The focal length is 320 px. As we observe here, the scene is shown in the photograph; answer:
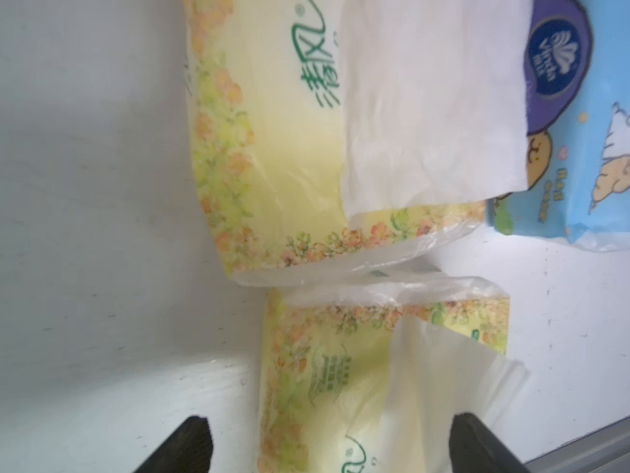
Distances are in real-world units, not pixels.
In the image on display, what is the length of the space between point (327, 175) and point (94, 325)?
3.89 inches

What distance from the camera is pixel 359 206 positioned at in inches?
4.23

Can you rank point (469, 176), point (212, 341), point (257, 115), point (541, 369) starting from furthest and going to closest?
point (541, 369) → point (212, 341) → point (469, 176) → point (257, 115)

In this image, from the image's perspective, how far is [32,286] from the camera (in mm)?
116

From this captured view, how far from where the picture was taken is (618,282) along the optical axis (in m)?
0.206

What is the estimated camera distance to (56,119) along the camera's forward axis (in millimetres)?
113

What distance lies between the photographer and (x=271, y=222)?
9.9cm

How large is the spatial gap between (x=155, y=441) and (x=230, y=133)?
0.119 m

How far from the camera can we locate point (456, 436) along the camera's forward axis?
89 mm

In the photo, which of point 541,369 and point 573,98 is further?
point 541,369

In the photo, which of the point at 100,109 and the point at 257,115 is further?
the point at 100,109

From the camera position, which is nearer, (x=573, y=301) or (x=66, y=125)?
(x=66, y=125)

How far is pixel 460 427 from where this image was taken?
0.086 meters

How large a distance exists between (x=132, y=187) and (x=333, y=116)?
0.248ft

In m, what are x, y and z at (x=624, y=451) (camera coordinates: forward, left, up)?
(0.232, -0.240, -0.156)

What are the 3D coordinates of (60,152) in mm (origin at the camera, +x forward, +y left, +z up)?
(114, 84, 26)

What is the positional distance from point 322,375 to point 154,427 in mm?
78

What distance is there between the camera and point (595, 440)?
220mm

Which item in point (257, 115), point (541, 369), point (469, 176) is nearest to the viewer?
point (257, 115)

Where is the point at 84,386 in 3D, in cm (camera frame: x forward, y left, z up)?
(12.4, 8.5, -5.2)

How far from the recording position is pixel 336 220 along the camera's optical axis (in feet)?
0.348

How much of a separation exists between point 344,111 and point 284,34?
2.6cm

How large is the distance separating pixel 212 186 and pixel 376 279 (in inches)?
2.40
